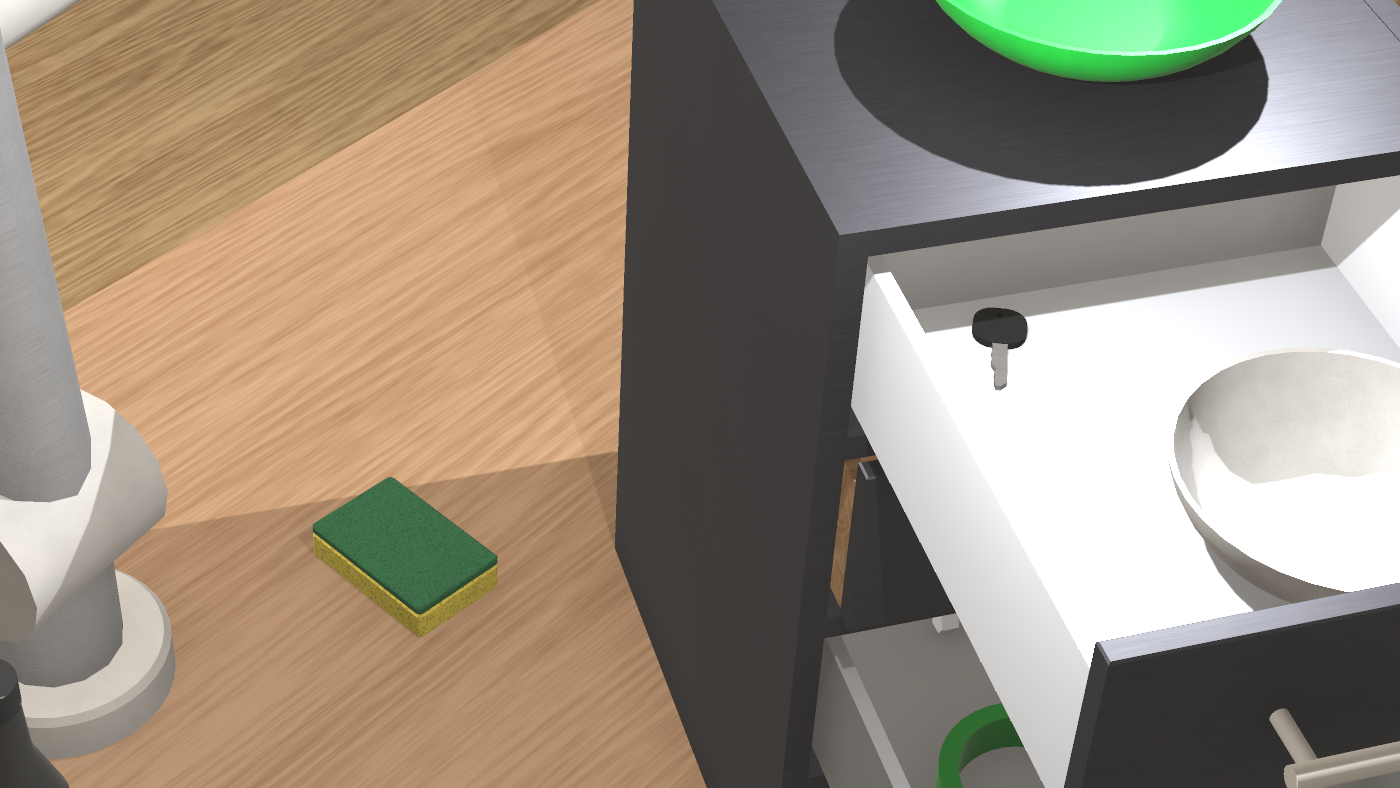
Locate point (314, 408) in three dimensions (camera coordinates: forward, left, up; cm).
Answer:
(171.5, 26.0, -1.0)

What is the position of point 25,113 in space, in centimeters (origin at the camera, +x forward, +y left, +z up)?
(348.4, 92.3, 38.4)

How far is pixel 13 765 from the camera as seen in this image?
48.78 inches

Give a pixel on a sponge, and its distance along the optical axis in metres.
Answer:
(405, 556), 1.577 metres

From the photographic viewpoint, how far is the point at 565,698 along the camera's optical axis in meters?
1.532

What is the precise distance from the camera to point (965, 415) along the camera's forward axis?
1.050 meters

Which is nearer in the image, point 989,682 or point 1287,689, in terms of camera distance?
point 1287,689

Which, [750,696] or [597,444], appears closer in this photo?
[750,696]

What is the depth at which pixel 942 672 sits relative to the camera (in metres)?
1.377

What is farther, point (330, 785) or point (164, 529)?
point (164, 529)

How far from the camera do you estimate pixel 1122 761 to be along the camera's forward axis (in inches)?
38.05

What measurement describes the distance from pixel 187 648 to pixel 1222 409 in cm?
69.8

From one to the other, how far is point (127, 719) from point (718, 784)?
34.6cm

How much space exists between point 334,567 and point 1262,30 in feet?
2.261

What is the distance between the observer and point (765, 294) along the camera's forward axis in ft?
3.944

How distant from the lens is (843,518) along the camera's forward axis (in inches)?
47.97

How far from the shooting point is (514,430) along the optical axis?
1.708 metres

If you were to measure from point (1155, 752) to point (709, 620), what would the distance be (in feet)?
1.559
